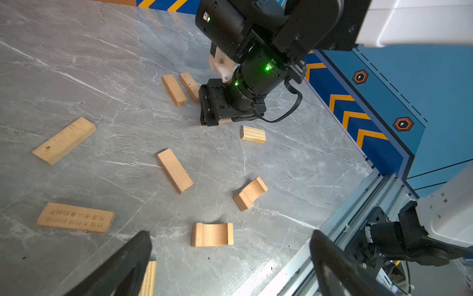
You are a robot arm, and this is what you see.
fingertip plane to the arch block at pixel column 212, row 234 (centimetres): 11.7
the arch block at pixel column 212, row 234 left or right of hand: left
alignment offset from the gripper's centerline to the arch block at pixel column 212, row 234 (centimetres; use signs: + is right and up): -2.7, -15.2
